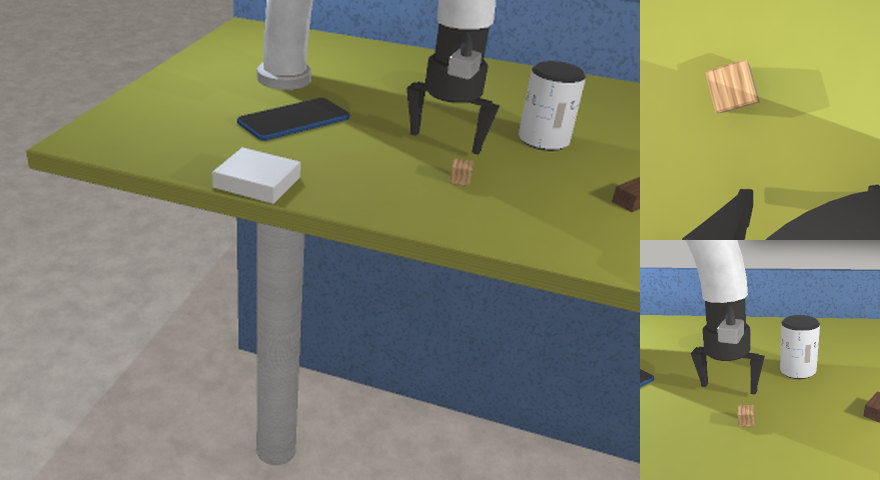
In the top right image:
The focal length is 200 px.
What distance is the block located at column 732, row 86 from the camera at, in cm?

Depth: 11.3 cm.

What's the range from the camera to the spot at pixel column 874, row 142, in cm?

13.7 cm, roughly.

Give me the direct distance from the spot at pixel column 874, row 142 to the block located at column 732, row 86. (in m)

approx 0.113 m

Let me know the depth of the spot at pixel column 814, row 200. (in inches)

5.6 in.

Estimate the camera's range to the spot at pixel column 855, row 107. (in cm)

The camera is 13.6 cm from the spot at pixel column 855, row 107.

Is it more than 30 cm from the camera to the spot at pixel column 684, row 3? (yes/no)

No.

